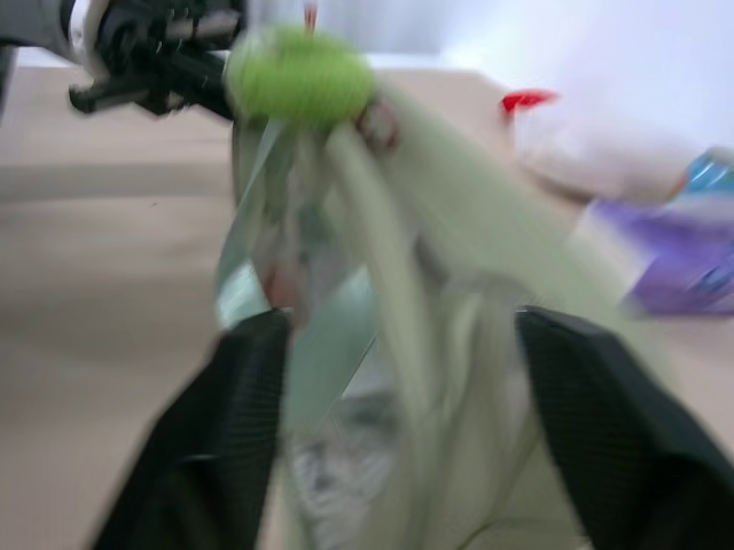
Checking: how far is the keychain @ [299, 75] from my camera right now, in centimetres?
Somewhere near 15.9 centimeters.
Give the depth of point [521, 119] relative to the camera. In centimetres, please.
Its depth is about 53.8 centimeters.
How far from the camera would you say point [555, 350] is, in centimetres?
Close to 8.3 centimeters.
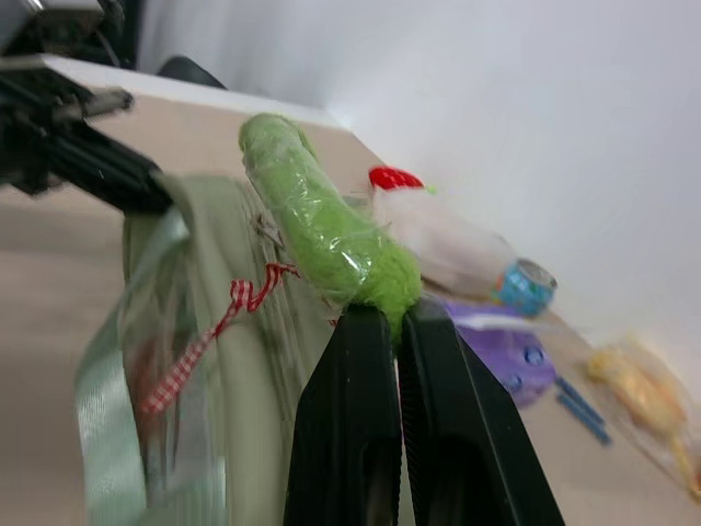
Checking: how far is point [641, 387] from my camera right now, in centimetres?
Somewhere near 47.4 centimeters.
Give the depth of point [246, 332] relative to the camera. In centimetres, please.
Its depth is about 14.2 centimeters.
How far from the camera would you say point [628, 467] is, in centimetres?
Close to 40.3 centimeters.
